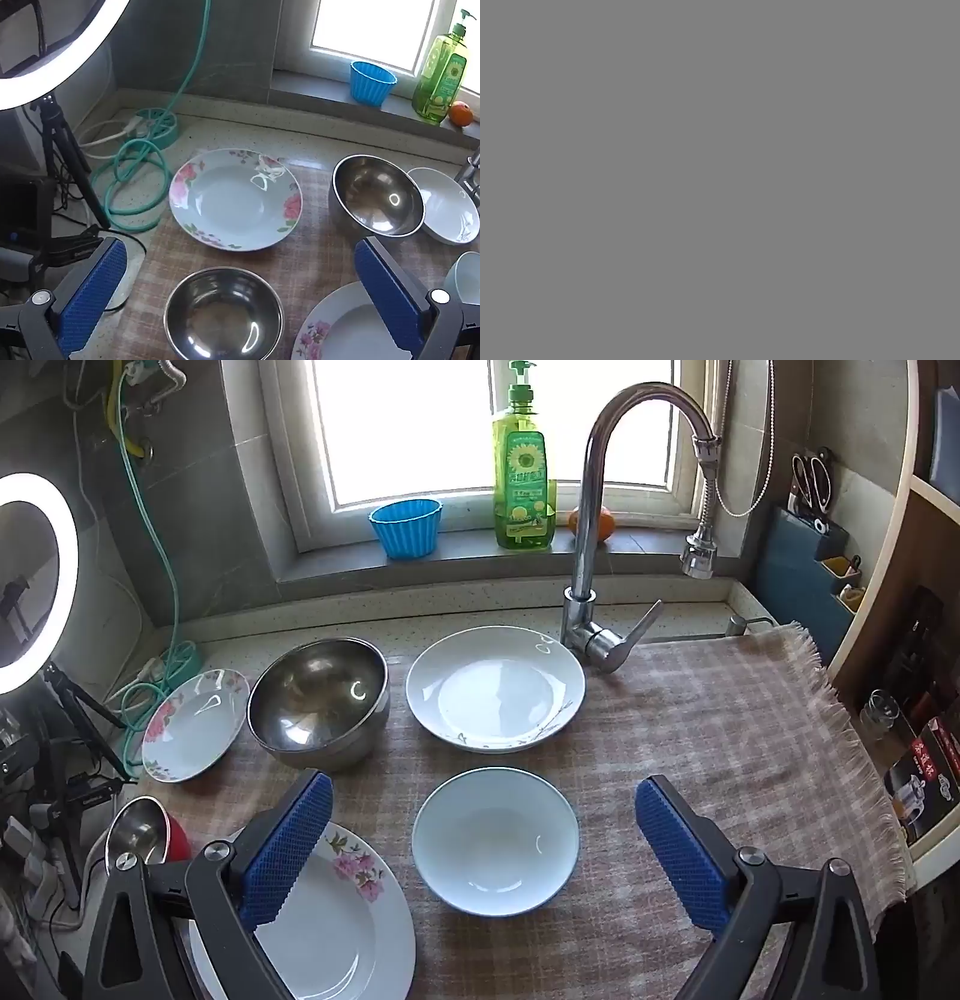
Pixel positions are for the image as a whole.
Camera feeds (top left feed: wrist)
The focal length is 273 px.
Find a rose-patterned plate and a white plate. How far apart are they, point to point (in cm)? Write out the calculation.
Rose-patterned plate: pixel (235, 200), depth: about 38.9 cm
White plate: pixel (450, 206), depth: about 40.7 cm
Offset across the image: about 41.4 cm
Depth offset = 40.7 - 38.9 = 1.8 cm
Distance = sqrt(offset across the image^2 + depth offset^2) = sqrt(41.4^2 + 1.8^2) = 41.4 cm
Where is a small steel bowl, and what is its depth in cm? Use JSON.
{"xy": [224, 322], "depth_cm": 24.8}
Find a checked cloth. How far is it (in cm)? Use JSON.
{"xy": [304, 264], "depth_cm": 32.1}
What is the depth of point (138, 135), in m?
0.476
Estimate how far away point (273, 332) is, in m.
0.220
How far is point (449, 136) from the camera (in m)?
0.532
